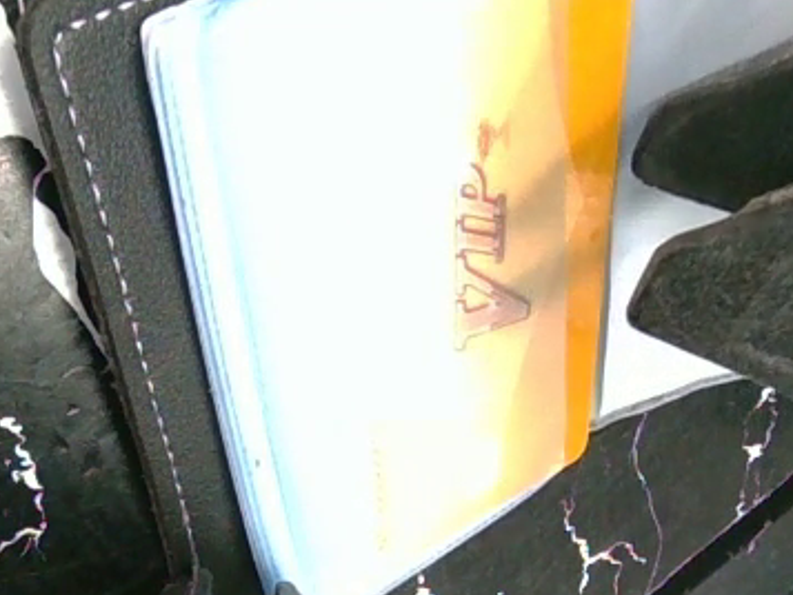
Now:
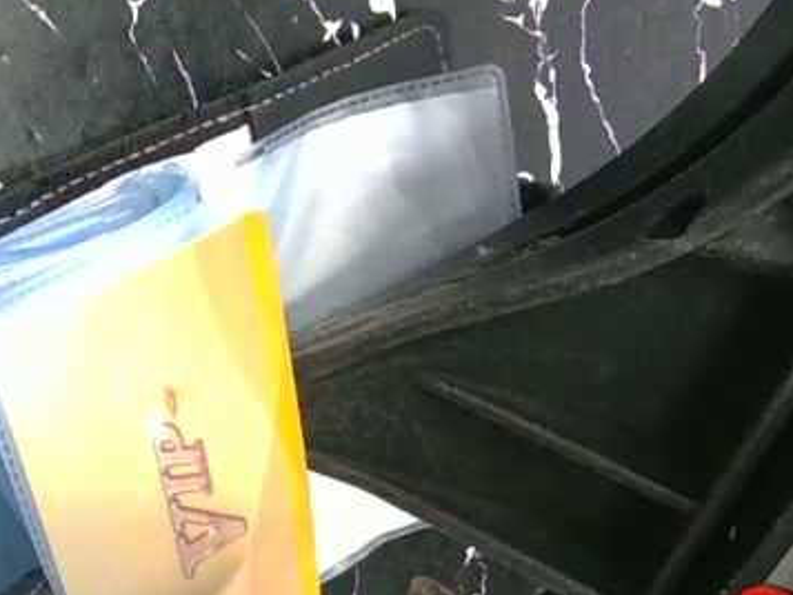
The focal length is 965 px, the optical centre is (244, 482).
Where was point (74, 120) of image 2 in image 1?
out of view
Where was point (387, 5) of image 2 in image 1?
out of view
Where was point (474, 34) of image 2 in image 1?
out of view
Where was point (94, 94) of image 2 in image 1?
out of view
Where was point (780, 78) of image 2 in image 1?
out of view
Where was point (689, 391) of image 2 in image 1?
out of view
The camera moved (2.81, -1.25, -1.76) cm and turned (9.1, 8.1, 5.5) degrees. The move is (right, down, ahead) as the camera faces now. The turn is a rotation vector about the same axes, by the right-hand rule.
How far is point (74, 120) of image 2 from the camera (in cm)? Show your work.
Match in image 1: out of view, so can't triangulate
Estimated depth ≈ 14.7 cm
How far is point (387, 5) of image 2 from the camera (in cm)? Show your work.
Match in image 1: out of view, so can't triangulate
Estimated depth ≈ 18.4 cm
